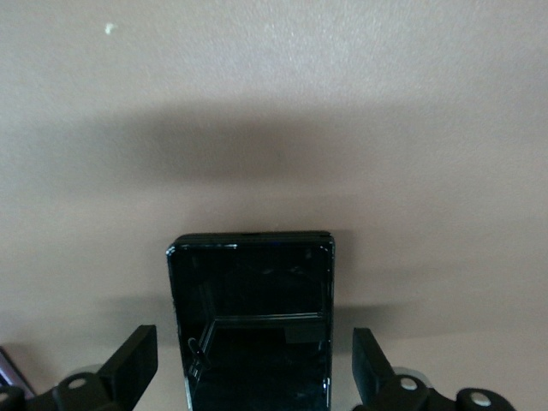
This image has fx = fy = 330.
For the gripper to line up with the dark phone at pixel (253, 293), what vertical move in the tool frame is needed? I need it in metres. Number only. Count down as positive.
-0.027
